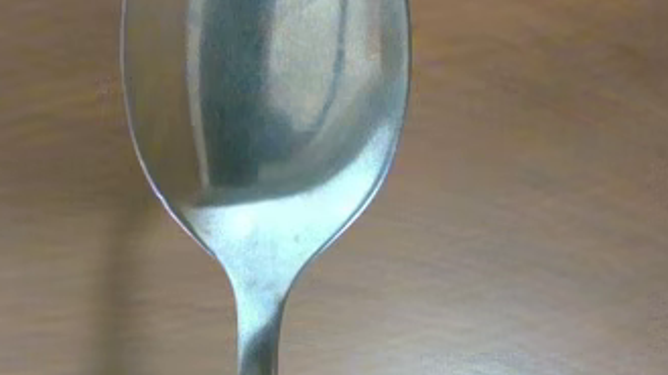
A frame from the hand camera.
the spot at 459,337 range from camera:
0.146 m
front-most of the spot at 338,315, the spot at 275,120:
the spot at 275,120
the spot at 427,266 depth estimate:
0.144 m
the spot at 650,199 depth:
0.150 m
